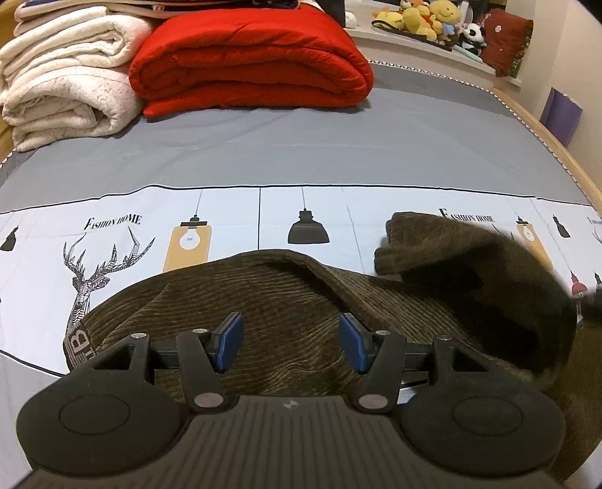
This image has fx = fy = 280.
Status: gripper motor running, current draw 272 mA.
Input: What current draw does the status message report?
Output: 272 mA
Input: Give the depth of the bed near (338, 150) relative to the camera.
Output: That's 515 mm.
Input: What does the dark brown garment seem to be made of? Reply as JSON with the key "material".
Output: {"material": "ribbed fabric"}
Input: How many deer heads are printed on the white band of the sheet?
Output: There is one deer head printed on it.
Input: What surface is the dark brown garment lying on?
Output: A bed with a printed sheet
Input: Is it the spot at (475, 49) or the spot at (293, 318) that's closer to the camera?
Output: Going with the spot at (293, 318).
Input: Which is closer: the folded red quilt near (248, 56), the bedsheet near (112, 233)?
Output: Closer: the bedsheet
